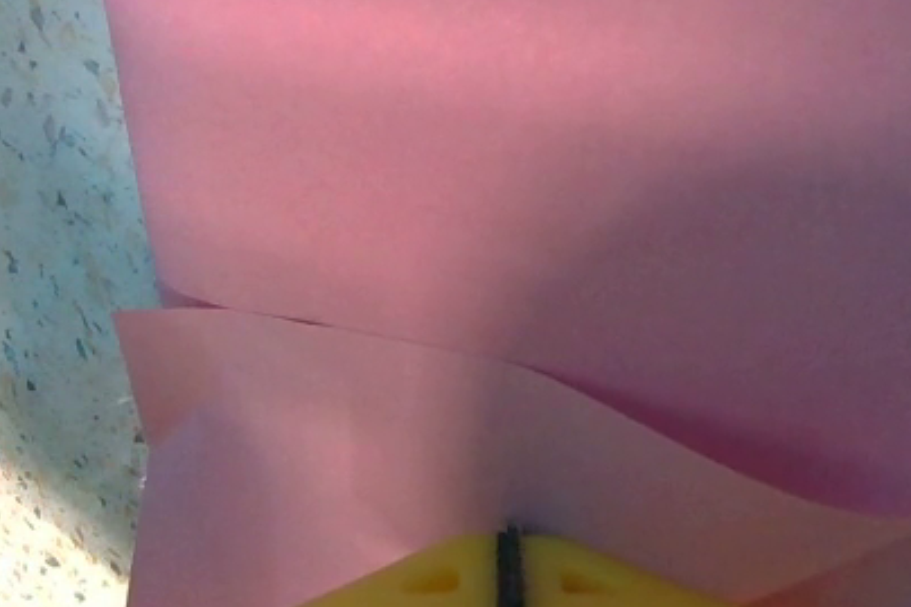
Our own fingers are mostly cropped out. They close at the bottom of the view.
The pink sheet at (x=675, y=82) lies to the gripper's right.
